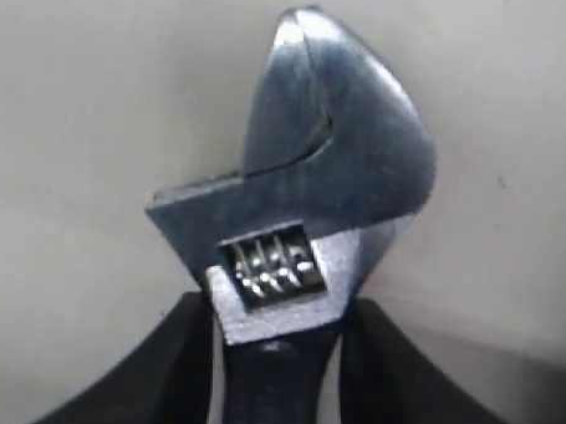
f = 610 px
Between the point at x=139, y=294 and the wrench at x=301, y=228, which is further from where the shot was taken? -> The point at x=139, y=294 is further.
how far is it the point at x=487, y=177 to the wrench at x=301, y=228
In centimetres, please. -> About 4.2 centimetres, straight-line.
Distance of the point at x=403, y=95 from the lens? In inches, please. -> Depth: 4.2 inches.
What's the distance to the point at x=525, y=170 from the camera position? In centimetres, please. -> The camera is 12.6 centimetres from the point at x=525, y=170.
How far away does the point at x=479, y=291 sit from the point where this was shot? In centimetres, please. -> Looks like 13.4 centimetres.
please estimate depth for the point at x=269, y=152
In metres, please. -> Roughly 0.109 metres.
